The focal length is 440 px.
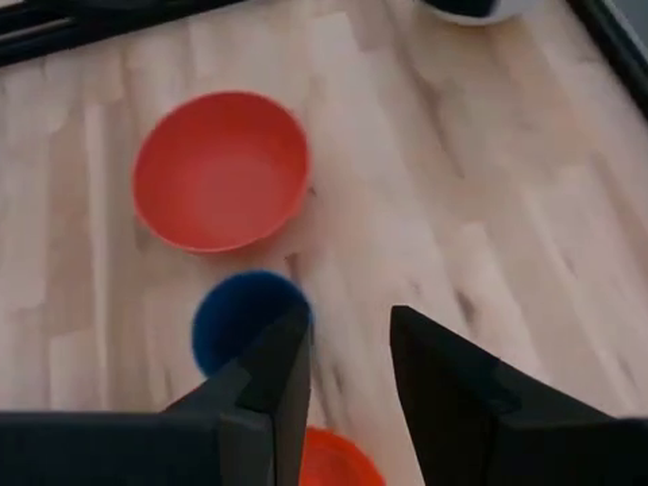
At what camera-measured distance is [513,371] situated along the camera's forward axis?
0.07 m

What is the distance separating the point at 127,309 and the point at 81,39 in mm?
346

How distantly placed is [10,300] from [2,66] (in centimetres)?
30.4

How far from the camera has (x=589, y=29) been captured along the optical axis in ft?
1.53

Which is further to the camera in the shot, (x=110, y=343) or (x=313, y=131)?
(x=313, y=131)

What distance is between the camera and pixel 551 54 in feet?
1.51

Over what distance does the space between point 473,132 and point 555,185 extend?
89mm

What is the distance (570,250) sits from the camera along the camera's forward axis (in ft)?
1.25

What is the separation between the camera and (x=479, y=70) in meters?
0.46

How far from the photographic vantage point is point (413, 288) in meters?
0.38

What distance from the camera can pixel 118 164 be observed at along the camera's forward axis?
44.6 cm

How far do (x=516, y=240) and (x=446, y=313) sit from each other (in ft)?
0.30

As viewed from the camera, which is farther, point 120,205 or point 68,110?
point 68,110

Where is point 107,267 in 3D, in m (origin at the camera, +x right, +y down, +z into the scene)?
(-0.203, 0.023, 0.402)

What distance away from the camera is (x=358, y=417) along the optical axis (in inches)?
13.40

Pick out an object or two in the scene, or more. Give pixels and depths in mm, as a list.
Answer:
- tiny dark blue bowl (246, 317): 316 mm
- red bowl (223, 170): 414 mm
- orange bowl (334, 465): 328 mm

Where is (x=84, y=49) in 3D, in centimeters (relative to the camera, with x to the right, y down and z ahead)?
(-28.6, -23.1, 51.0)

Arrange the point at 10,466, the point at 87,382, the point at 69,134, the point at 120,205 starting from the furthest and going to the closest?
the point at 69,134
the point at 120,205
the point at 87,382
the point at 10,466
